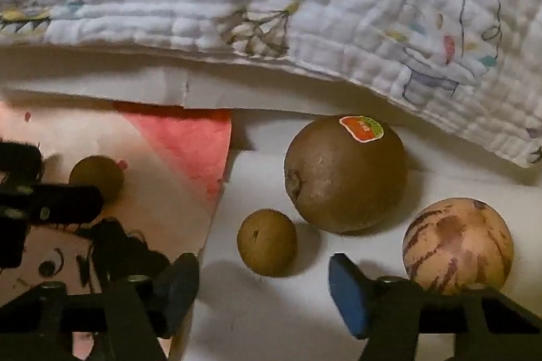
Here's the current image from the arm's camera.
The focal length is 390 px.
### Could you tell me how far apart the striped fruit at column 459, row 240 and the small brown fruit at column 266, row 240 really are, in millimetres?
About 81 millimetres, straight-line.

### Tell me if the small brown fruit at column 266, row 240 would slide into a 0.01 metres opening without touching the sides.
Nope.

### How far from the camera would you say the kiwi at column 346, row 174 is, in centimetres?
Roughly 17.1 centimetres.

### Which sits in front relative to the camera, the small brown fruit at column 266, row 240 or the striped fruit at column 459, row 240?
The nearer one is the striped fruit.

